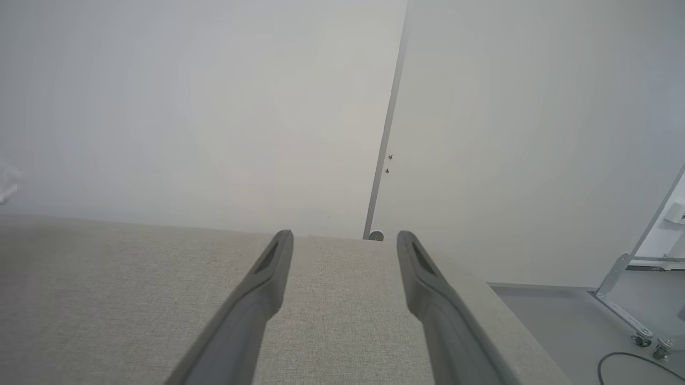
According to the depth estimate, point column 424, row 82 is 589 mm from the camera.
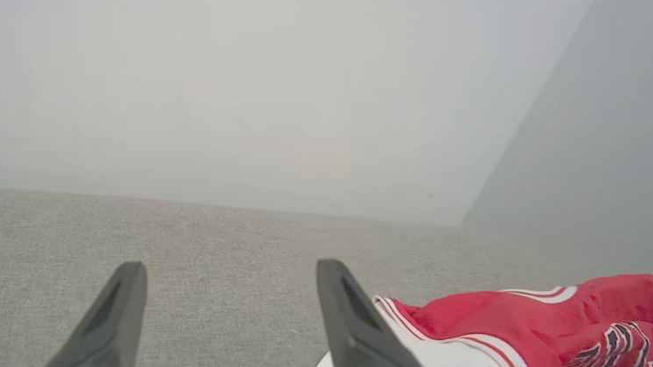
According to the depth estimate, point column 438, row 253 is 436 mm from the camera.
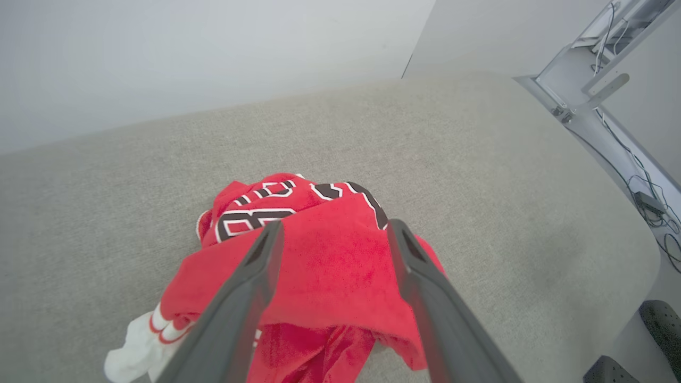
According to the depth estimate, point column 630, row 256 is 379 mm from the camera.
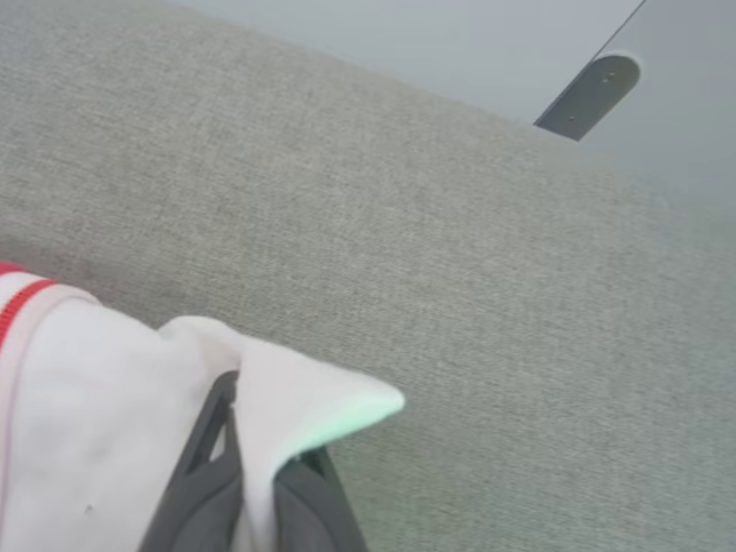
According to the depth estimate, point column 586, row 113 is 545 mm from the camera.
